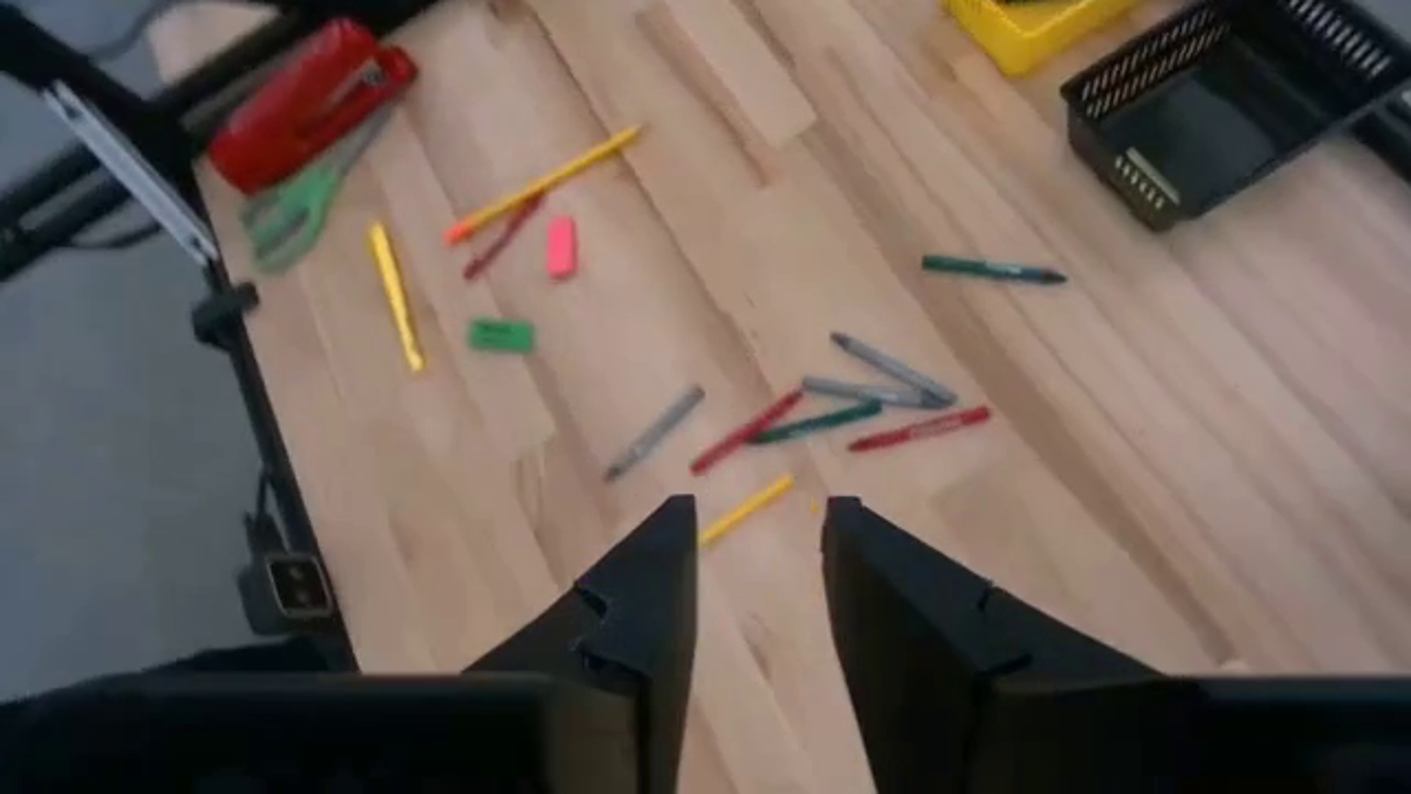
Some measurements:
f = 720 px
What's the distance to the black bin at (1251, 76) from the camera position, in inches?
18.0 in
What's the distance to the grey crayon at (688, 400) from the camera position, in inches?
18.8 in
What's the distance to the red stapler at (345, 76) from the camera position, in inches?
22.8 in
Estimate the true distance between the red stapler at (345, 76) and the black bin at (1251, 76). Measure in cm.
66.0 cm
